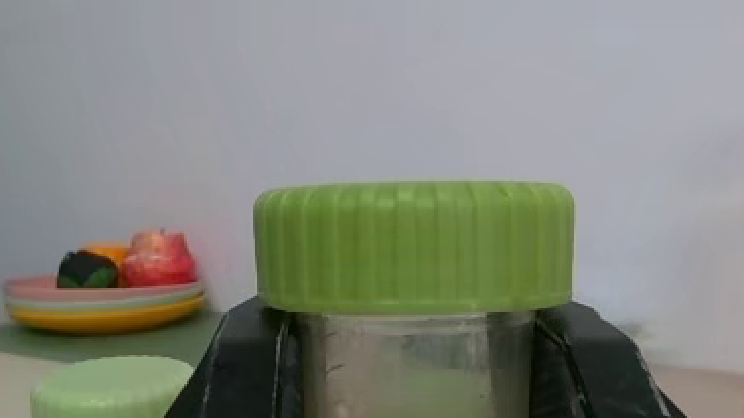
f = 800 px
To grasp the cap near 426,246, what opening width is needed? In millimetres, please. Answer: 12 mm
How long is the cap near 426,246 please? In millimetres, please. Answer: 32 mm
